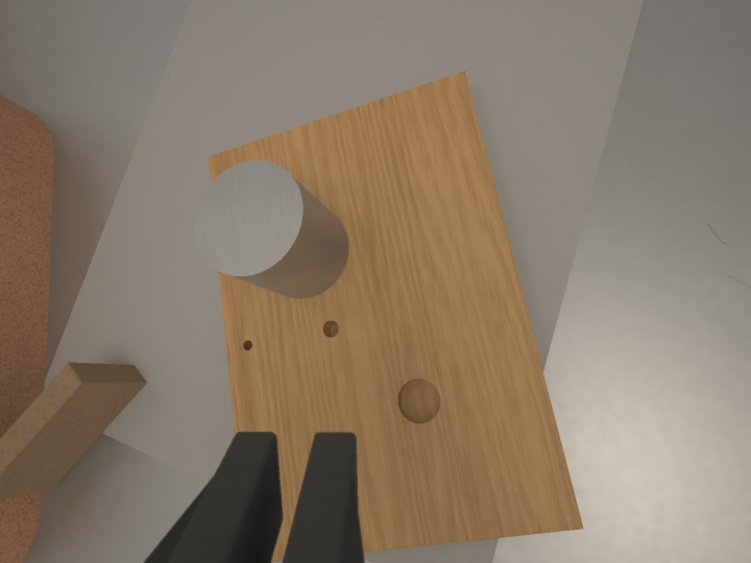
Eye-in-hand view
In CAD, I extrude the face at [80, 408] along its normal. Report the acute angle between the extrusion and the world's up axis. approximately 90°
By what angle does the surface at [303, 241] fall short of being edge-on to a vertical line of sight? approximately 0°
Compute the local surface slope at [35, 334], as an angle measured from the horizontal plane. approximately 90°
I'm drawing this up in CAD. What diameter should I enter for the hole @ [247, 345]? approximately 5mm
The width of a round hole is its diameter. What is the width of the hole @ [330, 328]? approximately 8mm
